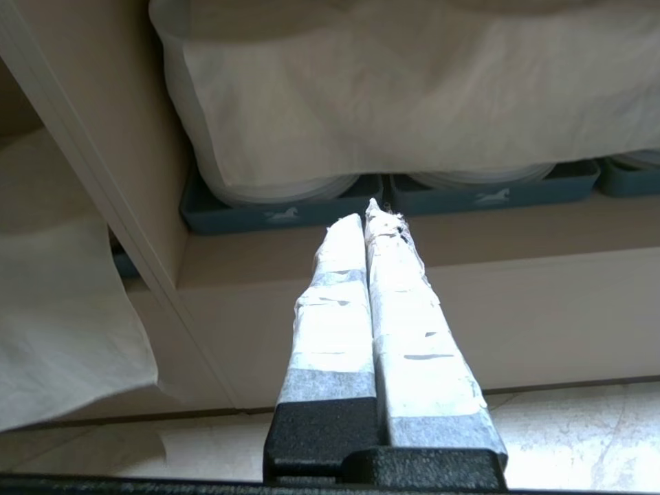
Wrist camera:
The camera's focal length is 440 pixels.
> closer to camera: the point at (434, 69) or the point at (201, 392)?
the point at (434, 69)
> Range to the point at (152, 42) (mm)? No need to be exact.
520 millimeters
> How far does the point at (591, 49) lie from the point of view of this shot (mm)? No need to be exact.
432 millimeters
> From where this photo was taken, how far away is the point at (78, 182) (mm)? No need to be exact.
576 millimeters
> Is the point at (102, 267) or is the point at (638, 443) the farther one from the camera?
the point at (638, 443)
